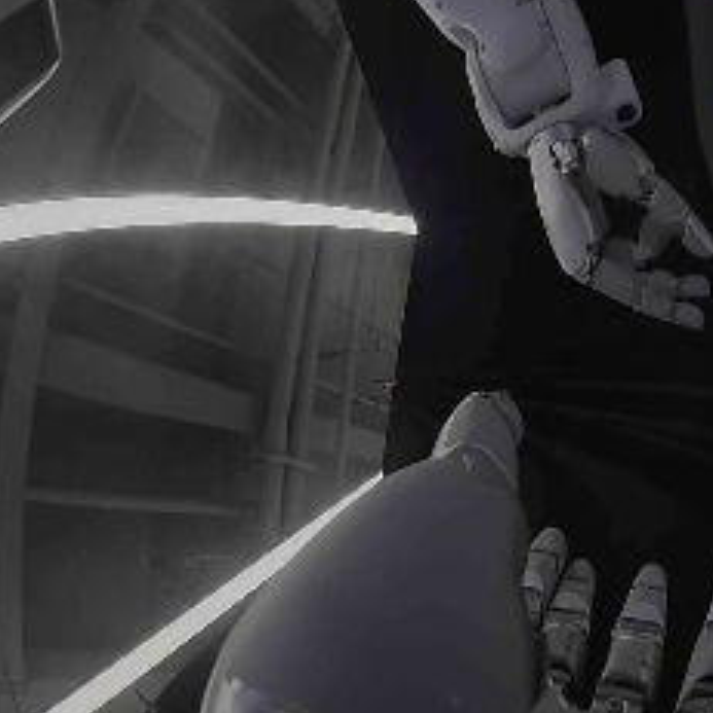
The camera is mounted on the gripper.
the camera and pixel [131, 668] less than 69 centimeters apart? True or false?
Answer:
false
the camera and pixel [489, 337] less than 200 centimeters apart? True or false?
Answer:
true
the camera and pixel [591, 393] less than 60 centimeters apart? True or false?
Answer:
false
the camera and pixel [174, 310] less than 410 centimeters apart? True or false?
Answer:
true
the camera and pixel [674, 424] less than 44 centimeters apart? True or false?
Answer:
false
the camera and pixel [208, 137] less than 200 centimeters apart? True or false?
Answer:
false
